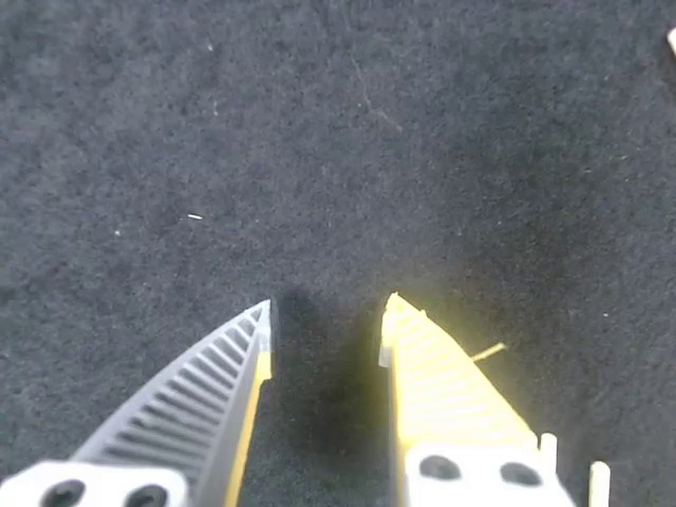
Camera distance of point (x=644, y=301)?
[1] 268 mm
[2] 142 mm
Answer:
2
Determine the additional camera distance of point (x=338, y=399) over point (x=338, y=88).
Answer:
22 mm.
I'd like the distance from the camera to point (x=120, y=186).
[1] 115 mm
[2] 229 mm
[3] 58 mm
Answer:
1
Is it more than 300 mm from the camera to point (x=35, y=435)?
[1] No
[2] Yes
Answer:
1
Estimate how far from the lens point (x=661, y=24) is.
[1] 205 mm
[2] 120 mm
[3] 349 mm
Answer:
2
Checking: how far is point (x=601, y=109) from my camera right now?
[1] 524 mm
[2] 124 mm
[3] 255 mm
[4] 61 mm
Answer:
2
